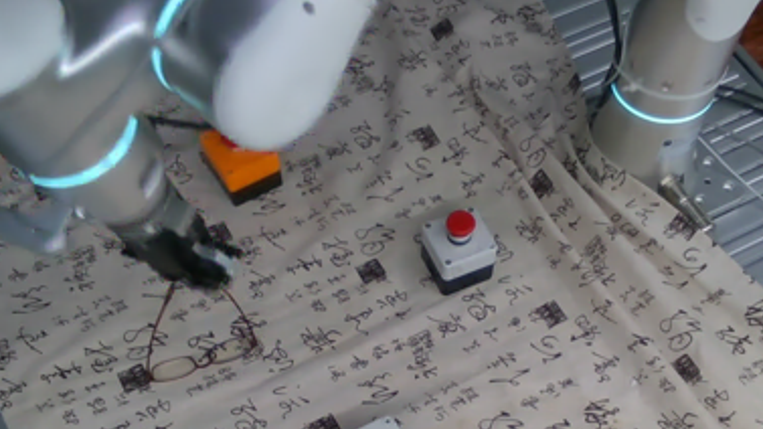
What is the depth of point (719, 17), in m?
0.938
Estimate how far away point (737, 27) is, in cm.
97.7
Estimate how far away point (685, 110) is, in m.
1.064
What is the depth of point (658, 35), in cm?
98.4
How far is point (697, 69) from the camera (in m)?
1.007
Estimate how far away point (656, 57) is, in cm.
100.5
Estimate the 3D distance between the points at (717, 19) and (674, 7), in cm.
4.4
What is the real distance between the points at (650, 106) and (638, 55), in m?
0.065
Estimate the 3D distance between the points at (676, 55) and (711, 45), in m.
0.036
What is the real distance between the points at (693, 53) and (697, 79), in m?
0.044
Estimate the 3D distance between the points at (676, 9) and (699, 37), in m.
0.041
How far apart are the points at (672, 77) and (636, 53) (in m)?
0.048
